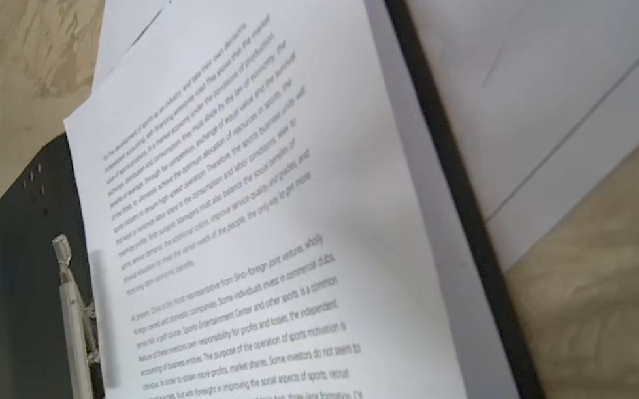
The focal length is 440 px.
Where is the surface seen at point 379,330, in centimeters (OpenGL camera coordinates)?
(1.8, -3.7, -13.4)

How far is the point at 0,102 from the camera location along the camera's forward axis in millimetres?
375

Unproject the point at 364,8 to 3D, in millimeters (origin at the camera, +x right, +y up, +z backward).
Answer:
(14, 55, -137)

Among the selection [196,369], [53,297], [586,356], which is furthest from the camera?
[53,297]

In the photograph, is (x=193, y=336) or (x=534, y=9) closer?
(x=534, y=9)

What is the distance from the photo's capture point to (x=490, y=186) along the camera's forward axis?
4.74 inches

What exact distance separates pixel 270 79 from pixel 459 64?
6.7 cm

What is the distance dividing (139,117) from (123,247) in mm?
64

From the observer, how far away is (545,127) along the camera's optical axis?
0.113 meters

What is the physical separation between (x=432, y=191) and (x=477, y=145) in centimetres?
1.7

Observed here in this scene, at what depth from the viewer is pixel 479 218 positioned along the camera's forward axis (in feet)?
0.400

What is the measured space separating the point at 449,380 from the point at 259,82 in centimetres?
11.3

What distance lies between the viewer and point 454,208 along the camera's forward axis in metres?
0.125

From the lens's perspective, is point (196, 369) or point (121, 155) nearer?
point (196, 369)

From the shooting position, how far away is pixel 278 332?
6.15 inches

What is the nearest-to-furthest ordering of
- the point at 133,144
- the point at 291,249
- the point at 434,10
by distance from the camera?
the point at 434,10, the point at 291,249, the point at 133,144

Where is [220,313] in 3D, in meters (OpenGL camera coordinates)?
(-0.040, -0.043, -0.177)

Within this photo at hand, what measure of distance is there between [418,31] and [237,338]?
0.121 meters

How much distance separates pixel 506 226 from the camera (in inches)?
4.65

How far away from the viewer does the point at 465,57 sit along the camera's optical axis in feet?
0.408

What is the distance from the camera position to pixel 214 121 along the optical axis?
0.592 feet

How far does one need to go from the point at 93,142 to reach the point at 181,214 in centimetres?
9.5

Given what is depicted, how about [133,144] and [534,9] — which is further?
[133,144]
